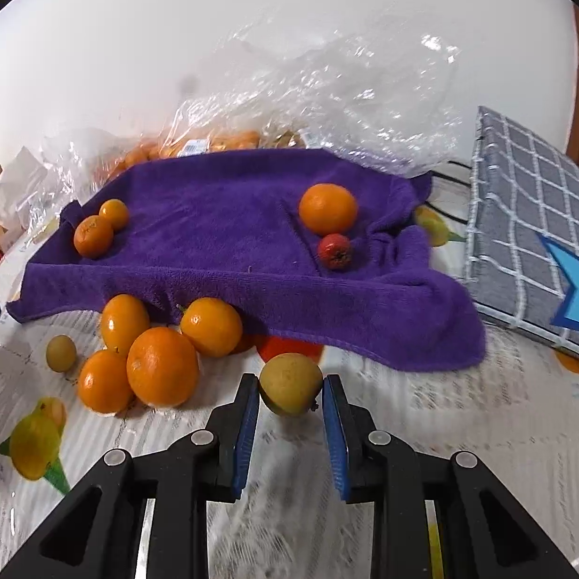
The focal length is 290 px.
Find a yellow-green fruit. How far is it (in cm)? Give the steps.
Pixel: (291, 378)
Endpoints: (290, 353), (290, 415)
Size in pixels = 415 - 353 = 62 px
Real size: about 2.7 cm
Depth = focal length * real size / size in pixels = 290 * 2.7 / 62 = 12.6 cm
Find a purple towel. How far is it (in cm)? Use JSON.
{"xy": [215, 225], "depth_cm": 24.3}
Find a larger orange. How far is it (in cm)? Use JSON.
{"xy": [163, 363], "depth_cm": 12.5}
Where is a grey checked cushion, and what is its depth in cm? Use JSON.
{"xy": [529, 289], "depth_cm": 14.6}
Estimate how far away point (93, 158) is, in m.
0.328
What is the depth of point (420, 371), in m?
0.142
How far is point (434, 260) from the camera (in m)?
0.204
